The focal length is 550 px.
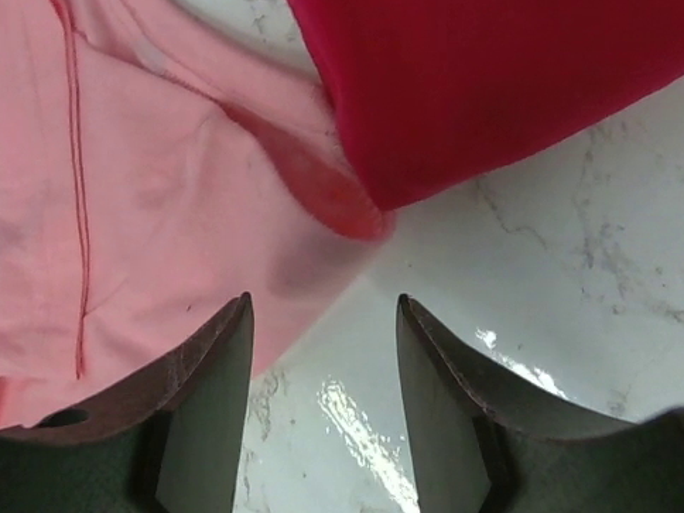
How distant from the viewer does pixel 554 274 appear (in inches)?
5.71

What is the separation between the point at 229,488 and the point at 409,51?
10.1cm

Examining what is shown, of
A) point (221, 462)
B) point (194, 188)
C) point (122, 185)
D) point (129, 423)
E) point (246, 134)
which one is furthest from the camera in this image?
point (122, 185)

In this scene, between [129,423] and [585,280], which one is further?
[585,280]

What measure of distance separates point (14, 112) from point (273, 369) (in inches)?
6.61

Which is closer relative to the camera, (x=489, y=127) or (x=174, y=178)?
(x=489, y=127)

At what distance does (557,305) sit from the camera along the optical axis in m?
0.15

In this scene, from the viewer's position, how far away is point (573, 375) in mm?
149

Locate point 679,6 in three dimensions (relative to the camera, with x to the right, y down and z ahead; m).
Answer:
(0.061, -0.045, 0.099)

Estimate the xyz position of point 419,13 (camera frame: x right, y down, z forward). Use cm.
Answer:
(1.7, -5.3, 11.9)

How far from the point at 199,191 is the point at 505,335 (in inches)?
4.44

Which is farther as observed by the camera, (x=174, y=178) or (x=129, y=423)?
(x=174, y=178)

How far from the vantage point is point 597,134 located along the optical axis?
13.2 cm

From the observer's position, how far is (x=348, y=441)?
191mm

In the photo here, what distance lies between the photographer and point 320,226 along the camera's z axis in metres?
0.16

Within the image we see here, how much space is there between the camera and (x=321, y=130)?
16.4cm

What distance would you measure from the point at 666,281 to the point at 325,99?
0.333 feet

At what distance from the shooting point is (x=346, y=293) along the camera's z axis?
6.99 inches

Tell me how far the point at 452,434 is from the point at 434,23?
0.277 feet

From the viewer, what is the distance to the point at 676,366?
13.6cm

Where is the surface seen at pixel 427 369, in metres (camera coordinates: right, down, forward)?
(0.016, 0.021, 0.105)

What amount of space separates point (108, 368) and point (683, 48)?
0.790ft

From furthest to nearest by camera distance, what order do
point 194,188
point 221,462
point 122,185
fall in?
point 122,185
point 194,188
point 221,462
